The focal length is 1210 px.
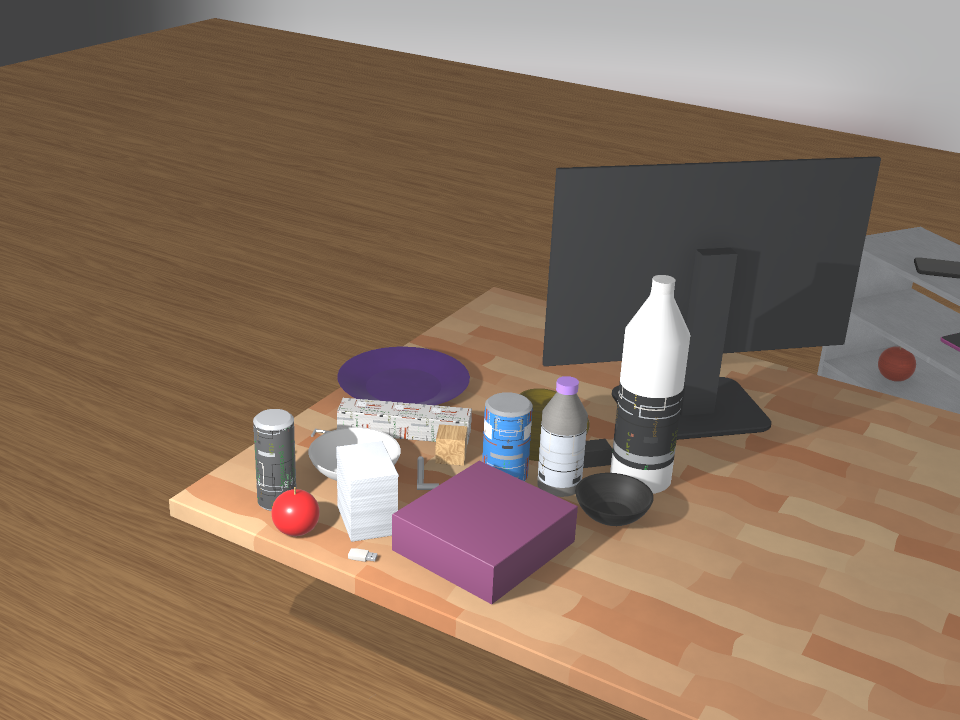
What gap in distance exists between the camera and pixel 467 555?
147.0 cm

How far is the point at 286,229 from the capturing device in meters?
4.353

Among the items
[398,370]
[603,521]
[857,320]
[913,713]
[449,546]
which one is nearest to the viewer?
[913,713]

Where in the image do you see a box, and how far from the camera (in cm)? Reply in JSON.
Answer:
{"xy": [484, 530], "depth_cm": 151.2}

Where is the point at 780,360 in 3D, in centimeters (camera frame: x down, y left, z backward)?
(0.1, -88.9, -357.1)

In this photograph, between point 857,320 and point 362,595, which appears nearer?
point 362,595

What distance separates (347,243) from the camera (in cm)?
425.6

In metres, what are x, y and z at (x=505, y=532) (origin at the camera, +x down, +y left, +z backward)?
(0.216, -0.032, -1.510)

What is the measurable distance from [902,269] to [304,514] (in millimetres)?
1385

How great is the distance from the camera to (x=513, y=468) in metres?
1.688

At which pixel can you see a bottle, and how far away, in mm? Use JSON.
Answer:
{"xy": [562, 440], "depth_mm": 1649}

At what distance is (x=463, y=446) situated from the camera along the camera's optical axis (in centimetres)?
173.8

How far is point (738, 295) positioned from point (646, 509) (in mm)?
418

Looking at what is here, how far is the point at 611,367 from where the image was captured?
2.049 metres

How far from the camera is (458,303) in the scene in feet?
12.600

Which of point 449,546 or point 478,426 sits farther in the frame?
point 478,426

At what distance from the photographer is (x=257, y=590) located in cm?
251.8

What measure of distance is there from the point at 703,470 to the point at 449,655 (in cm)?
82.3

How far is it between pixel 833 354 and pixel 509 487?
126.9cm
